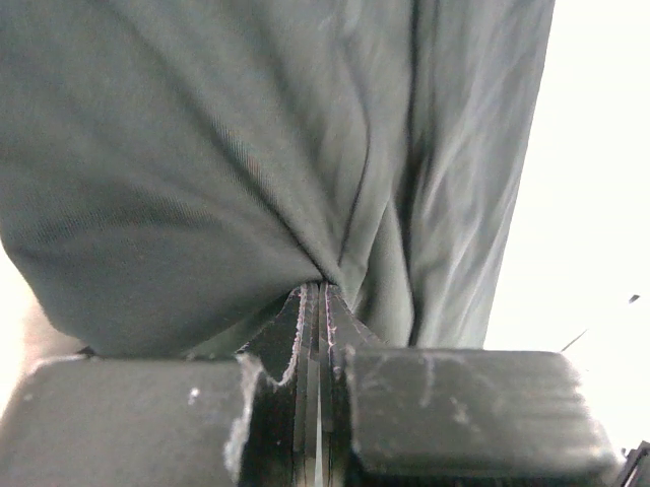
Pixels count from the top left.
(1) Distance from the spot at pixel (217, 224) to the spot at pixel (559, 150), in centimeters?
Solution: About 23.0 cm
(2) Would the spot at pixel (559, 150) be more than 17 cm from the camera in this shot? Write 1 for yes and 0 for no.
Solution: 1
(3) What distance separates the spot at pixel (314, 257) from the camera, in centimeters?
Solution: About 14.2 cm
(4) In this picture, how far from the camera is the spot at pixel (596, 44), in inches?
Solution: About 9.5 in
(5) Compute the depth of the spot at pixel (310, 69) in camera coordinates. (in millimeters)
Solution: About 124 mm
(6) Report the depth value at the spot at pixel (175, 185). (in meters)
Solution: About 0.112 m
